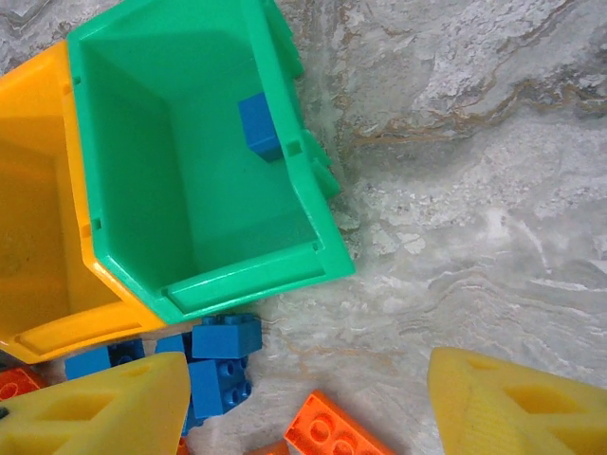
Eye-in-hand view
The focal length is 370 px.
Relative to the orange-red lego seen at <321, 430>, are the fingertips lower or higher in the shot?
In the shot, the fingertips appear higher than the orange-red lego seen at <321, 430>.
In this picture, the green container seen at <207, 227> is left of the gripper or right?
The green container seen at <207, 227>? left.
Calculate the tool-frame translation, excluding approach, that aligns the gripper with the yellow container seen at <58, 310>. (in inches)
It's 7 inches left and 4 inches down in the gripper's frame.
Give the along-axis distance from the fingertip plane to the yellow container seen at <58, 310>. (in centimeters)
About 16 centimeters.
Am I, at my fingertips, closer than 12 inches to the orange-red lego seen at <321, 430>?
yes
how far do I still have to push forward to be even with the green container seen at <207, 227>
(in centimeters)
I'd say 16 centimeters.
